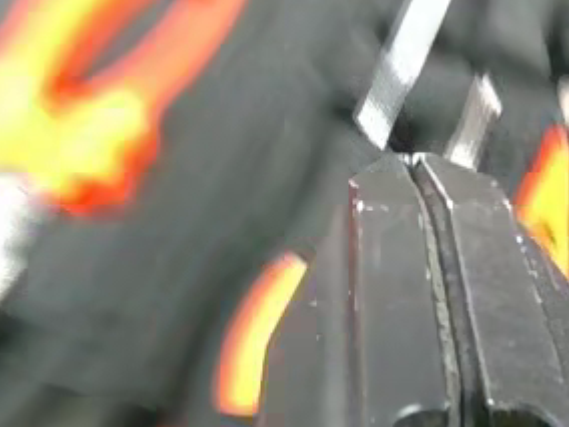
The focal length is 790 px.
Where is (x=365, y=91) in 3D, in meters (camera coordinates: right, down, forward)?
(0.020, -0.031, 0.196)

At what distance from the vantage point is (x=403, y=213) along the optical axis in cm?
7.5

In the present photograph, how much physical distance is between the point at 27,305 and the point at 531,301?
115 mm

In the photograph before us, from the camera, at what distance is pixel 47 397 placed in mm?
152

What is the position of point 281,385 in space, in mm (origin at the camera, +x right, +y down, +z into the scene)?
(0, 13, 63)

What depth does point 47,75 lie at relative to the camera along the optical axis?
19.3 cm

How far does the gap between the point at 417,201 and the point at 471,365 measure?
2.1cm

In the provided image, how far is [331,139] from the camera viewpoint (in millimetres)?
186

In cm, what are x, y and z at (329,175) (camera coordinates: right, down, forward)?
(1.0, -0.9, 18.2)

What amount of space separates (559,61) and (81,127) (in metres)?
0.13

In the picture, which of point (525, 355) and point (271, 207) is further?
point (271, 207)

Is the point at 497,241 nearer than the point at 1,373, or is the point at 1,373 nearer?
the point at 497,241

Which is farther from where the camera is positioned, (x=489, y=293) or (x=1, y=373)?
(x=1, y=373)

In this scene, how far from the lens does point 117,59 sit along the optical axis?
204 mm

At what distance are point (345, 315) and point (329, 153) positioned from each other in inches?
4.74

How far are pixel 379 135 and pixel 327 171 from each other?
1.8 cm

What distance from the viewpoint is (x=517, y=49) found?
204 mm

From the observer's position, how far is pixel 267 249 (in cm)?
17.0

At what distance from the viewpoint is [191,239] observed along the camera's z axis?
0.16 m

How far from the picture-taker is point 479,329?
0.06m

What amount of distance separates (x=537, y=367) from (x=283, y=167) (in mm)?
120
